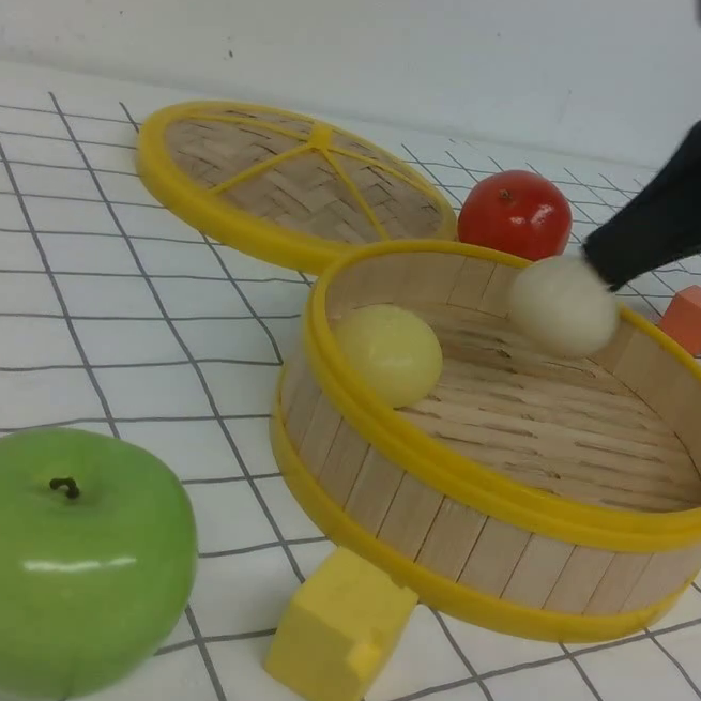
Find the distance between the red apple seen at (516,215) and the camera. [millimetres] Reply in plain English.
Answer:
The camera sees the red apple seen at (516,215) at a depth of 631 mm.
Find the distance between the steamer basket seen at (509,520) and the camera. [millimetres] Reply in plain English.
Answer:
The camera sees the steamer basket seen at (509,520) at a depth of 359 mm.
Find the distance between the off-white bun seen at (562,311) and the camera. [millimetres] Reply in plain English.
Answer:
The camera sees the off-white bun seen at (562,311) at a depth of 481 mm.
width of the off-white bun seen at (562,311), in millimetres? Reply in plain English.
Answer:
A gripper closing on the off-white bun seen at (562,311) needs an opening of about 57 mm.
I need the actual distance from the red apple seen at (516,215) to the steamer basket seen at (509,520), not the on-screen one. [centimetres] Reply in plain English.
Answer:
A straight line from the red apple seen at (516,215) to the steamer basket seen at (509,520) would be 31.1 cm long.
